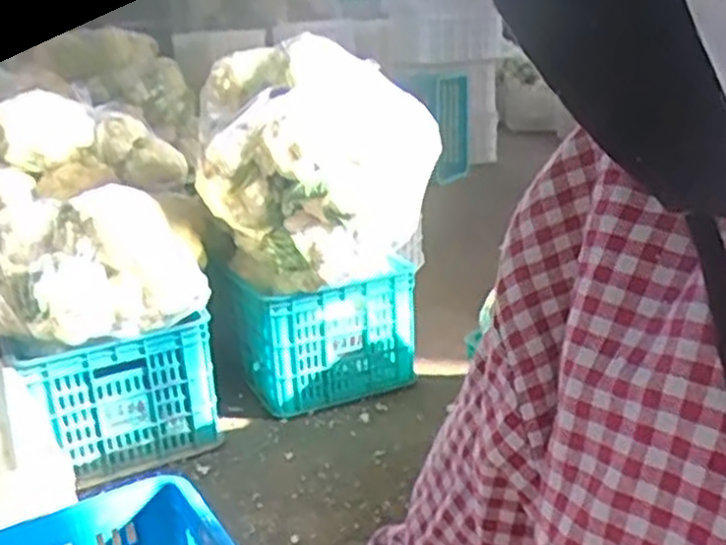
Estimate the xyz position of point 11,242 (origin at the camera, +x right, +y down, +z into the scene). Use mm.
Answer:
(-545, -47, 1206)

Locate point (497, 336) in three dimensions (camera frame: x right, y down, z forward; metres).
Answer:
(0.040, 0.019, 0.234)

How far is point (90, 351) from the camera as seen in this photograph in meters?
1.262

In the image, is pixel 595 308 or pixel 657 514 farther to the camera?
pixel 595 308

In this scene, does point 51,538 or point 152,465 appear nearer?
point 51,538

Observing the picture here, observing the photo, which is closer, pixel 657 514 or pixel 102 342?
pixel 657 514

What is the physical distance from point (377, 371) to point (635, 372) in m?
1.441

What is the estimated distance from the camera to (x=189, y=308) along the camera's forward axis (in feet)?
4.536

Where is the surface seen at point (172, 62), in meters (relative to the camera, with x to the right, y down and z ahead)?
(-0.684, -0.754, 2.795)

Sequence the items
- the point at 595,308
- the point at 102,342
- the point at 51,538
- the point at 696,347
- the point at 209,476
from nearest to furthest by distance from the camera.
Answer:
the point at 696,347, the point at 595,308, the point at 51,538, the point at 102,342, the point at 209,476

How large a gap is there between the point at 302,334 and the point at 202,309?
213mm

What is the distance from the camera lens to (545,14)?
0.177 metres

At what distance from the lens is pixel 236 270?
1.538 metres

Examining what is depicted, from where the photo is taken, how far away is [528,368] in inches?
8.91

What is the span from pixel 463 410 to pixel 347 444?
1.216 metres

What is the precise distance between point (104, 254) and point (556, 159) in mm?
1119

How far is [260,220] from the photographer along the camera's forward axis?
1.379m

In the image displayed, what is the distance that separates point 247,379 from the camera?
1538 mm

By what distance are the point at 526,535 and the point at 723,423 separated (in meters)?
0.103

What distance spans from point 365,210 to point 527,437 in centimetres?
122.6

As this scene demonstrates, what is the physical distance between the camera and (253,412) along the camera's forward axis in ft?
5.205

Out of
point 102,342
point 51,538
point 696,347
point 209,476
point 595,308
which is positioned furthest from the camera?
point 209,476

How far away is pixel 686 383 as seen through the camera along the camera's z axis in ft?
0.551
